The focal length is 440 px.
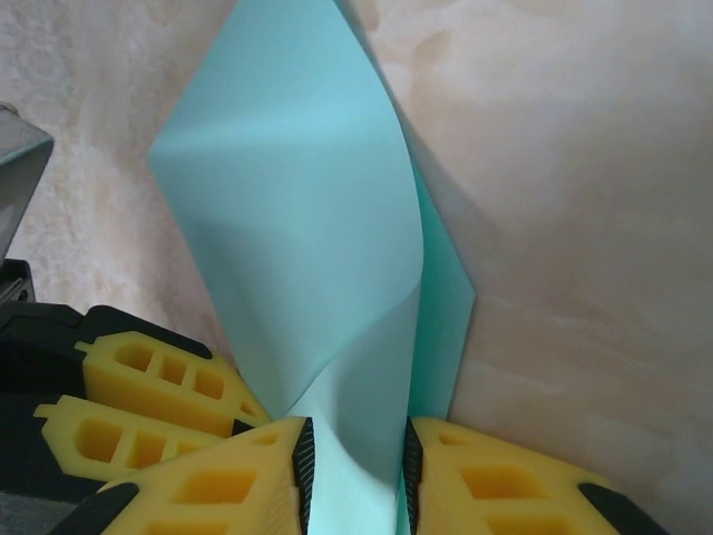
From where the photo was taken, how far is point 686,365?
0.203 feet

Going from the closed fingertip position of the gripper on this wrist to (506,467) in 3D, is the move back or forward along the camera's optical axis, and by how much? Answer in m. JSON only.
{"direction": "back", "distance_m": 0.023}

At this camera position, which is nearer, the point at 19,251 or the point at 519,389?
the point at 519,389

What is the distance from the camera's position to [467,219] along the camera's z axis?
0.084m

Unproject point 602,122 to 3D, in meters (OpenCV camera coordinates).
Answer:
(0.037, -0.023, 0.066)

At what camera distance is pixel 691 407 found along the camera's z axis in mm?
62

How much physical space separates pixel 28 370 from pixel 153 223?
0.283 feet

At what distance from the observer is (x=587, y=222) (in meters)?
0.069

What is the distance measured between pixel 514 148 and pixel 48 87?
324mm

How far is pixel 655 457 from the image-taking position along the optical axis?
6.6 cm

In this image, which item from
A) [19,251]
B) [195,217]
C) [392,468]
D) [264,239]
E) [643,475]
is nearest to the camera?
[643,475]

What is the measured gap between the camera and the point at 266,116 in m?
0.120

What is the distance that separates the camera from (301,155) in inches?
4.42

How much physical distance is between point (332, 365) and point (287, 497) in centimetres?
4.3

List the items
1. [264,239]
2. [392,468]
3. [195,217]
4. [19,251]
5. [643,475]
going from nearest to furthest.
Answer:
[643,475], [392,468], [264,239], [195,217], [19,251]

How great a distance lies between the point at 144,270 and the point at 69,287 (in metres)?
0.147

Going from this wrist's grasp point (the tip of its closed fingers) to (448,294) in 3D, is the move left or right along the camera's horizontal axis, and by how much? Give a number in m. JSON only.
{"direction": "right", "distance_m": 0.018}

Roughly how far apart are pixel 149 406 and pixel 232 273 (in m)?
0.047

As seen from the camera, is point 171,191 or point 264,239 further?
point 171,191

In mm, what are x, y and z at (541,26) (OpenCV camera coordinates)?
(30, -40, 70)

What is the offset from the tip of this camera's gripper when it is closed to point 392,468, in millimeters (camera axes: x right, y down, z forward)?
(8, 11, 10)

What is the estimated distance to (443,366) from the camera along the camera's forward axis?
91 mm

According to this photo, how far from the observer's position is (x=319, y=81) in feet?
0.344

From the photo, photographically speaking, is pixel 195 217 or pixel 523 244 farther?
pixel 195 217

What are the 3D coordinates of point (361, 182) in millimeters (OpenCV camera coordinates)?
(1, -20, 100)

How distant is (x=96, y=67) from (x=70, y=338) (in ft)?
0.527

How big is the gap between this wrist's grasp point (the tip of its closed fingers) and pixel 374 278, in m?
0.035
